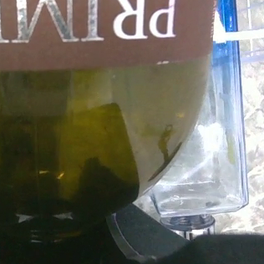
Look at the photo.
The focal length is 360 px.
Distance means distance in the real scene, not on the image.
Question: Calculate the distance from pixel (182,11) to pixel (225,103).
Answer: 14.7 cm.

Question: Work out which of the bottle at (39,97) and pixel (225,103) is closer to the camera.
Answer: The bottle at (39,97).

Question: Give the depth of pixel (245,177) relative to the camera.
Answer: 22.0 cm.

Question: From where this photo was taken, how far away is pixel (167,139)?
Answer: 7.9 cm.

Question: At what distance from the camera does pixel (182,11) appear?
Answer: 6.9 cm.

Question: What's the camera depth reading for pixel (97,252)?
Answer: 9.7 cm.

Question: In this picture, how far from the camera is pixel (44,69)?
Answer: 5.9 cm.

Question: Depth reading at pixel (19,108)?
Answer: 6.0 cm.

